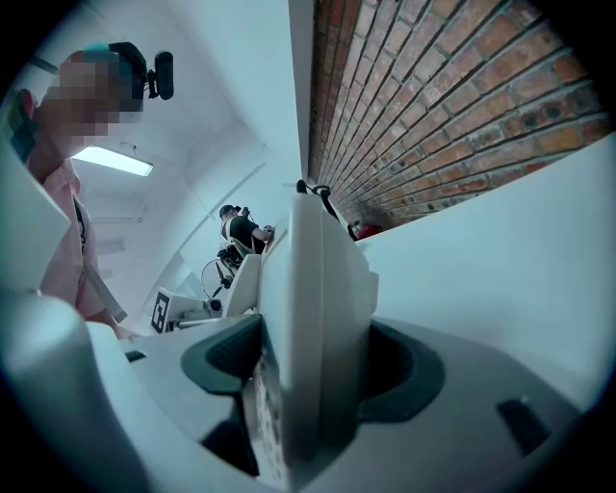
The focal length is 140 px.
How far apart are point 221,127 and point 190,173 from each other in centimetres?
97.6

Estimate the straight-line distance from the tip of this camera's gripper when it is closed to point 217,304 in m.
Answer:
0.16

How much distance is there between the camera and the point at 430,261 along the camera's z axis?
166 mm

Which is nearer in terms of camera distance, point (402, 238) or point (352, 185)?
point (402, 238)

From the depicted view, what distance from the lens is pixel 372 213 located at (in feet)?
3.68

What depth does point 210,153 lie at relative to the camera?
198.6 cm

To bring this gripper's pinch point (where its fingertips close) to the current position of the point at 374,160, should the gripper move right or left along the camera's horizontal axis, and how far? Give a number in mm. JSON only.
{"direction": "right", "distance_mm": 360}

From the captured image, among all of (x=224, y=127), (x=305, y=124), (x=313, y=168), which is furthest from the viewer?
(x=224, y=127)

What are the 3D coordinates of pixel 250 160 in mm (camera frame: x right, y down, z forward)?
(-894, -1361, 2030)

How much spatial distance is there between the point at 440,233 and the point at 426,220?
0.07 metres

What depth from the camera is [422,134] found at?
1.107 feet

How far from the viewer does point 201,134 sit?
1.67 m

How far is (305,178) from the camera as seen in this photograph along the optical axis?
1.82 meters

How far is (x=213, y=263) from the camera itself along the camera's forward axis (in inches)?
73.95

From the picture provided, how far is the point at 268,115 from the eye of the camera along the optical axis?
0.94m

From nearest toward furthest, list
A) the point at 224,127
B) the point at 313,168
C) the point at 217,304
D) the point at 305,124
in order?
the point at 217,304, the point at 305,124, the point at 313,168, the point at 224,127

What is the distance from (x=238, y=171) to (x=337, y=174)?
1.71 meters

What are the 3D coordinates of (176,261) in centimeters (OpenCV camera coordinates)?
(-249.5, 29.6, 222.5)

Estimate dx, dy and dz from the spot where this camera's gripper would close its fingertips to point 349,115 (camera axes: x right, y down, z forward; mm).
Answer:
(210, -677, 433)

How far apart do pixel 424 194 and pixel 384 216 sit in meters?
0.46

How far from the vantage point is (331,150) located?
944mm

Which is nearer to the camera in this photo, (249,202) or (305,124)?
(305,124)

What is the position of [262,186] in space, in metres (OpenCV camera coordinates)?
(-0.686, -0.914, 2.081)

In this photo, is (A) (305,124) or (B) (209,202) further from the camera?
(B) (209,202)

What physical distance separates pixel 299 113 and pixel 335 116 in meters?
0.20

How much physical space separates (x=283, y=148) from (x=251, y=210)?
3.519 ft

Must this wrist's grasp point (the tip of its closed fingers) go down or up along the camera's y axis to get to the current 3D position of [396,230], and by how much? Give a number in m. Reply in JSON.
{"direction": "up", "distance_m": 0.090}
